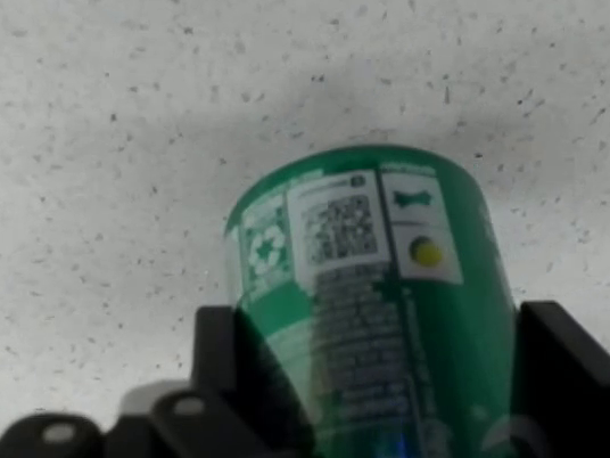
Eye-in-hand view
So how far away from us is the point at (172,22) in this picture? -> I'd estimate 0.223 metres.
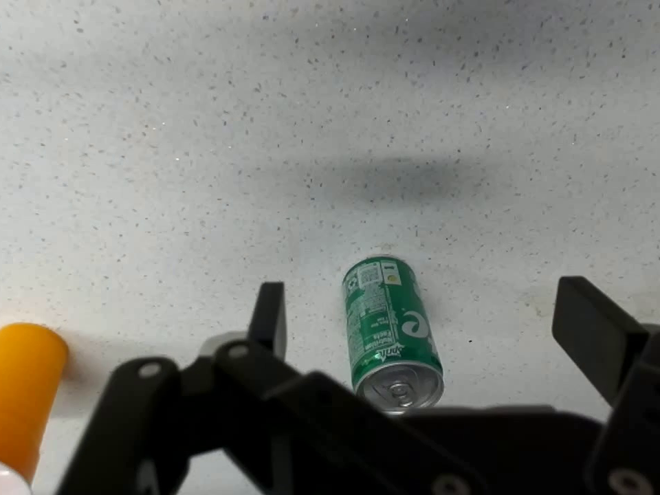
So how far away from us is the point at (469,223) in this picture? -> I'd estimate 0.361 metres.
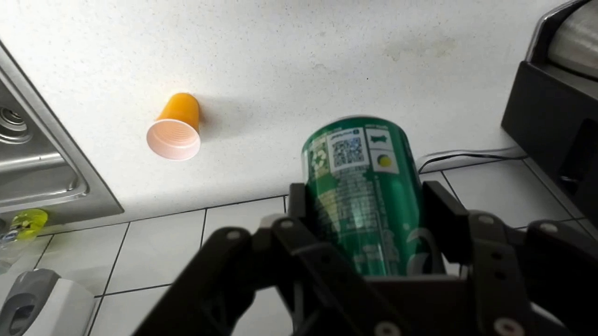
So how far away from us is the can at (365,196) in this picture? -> I'd estimate 0.139 metres.
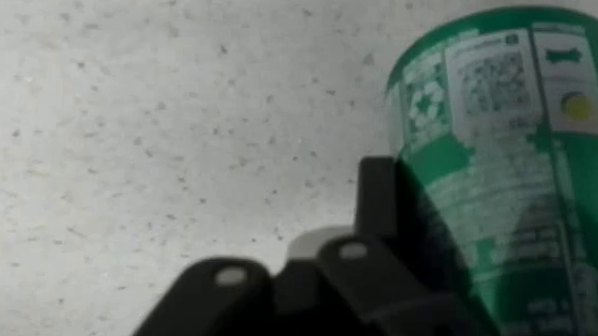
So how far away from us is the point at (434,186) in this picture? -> I'd estimate 0.149 metres.
